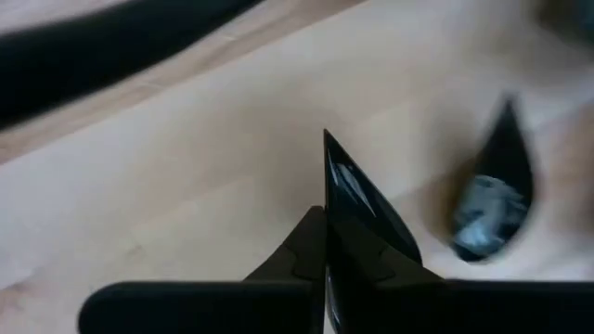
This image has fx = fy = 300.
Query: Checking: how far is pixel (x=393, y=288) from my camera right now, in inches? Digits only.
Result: 2.1
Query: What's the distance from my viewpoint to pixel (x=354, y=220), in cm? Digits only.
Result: 9.2
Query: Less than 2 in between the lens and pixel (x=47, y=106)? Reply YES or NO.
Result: NO.
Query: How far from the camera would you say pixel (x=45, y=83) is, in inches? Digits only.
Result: 4.1
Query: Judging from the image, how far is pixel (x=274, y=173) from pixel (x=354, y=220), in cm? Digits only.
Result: 5.0
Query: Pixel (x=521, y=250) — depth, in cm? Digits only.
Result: 17.6
